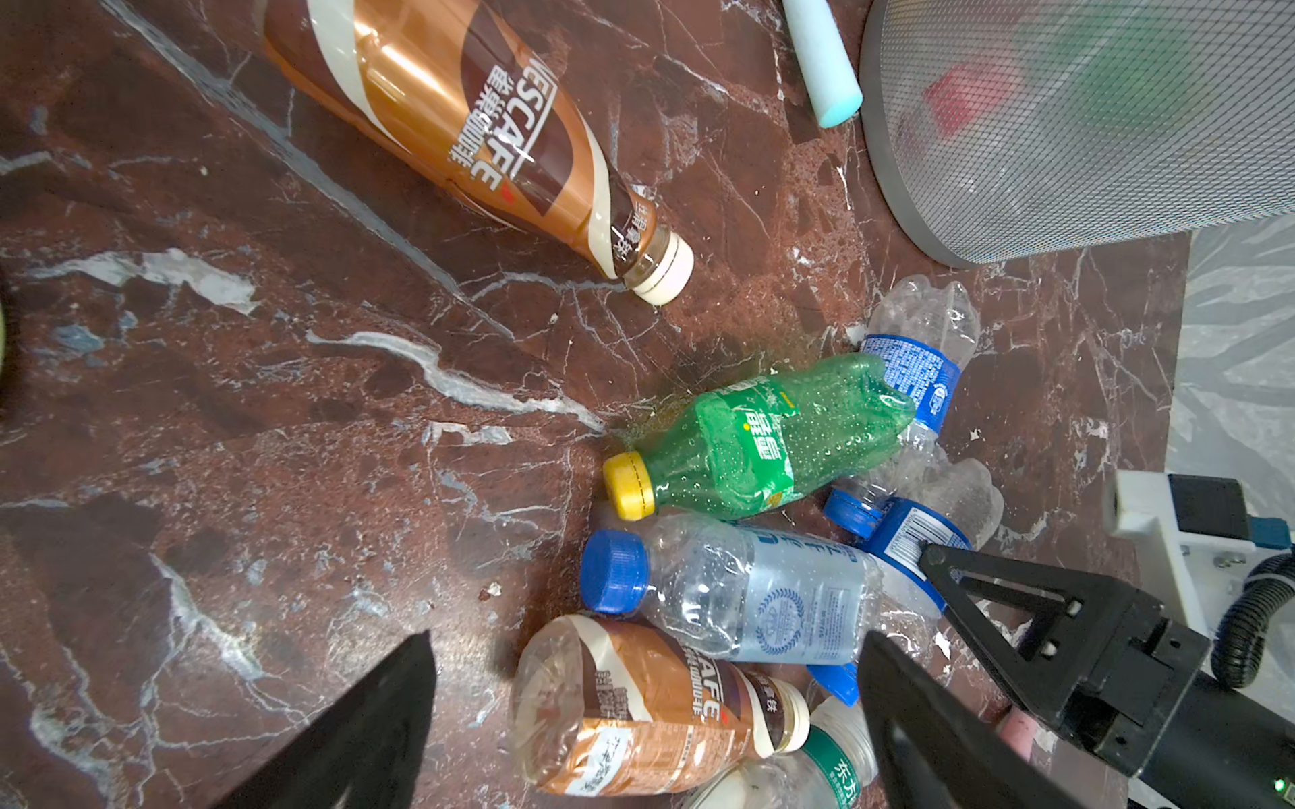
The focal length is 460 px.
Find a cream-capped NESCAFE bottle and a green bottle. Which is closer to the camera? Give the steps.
Cream-capped NESCAFE bottle: pixel (425, 71), depth ≈ 13.9 cm
Green bottle: pixel (771, 436), depth ≈ 20.7 cm
Compare the depths: 13.9 < 20.7
Closer: cream-capped NESCAFE bottle
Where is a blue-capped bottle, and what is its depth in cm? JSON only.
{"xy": [753, 594], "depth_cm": 20.3}
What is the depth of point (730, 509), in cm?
21.1
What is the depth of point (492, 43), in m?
0.148
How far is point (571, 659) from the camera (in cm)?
17.2
